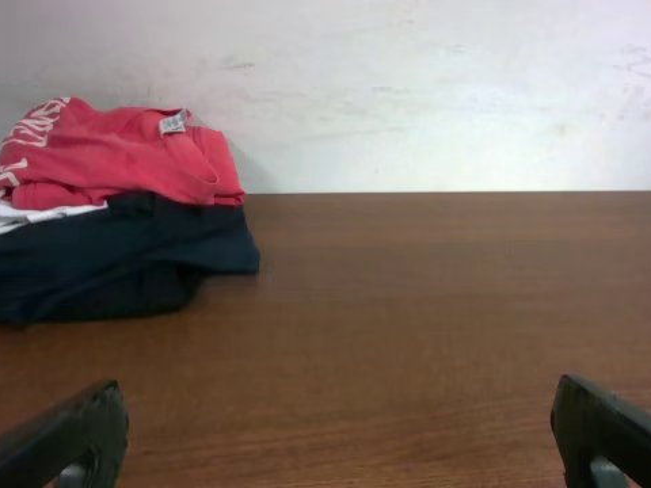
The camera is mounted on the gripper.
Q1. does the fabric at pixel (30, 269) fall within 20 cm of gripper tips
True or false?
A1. false

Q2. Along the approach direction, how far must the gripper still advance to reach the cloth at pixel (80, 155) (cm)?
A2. 31.6

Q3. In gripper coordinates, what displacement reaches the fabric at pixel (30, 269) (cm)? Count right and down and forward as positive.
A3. -24.9, 9.8, 23.2

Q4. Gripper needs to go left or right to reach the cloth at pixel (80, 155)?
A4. left

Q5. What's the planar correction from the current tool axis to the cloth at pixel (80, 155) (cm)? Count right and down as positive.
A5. -23.5, 2.8

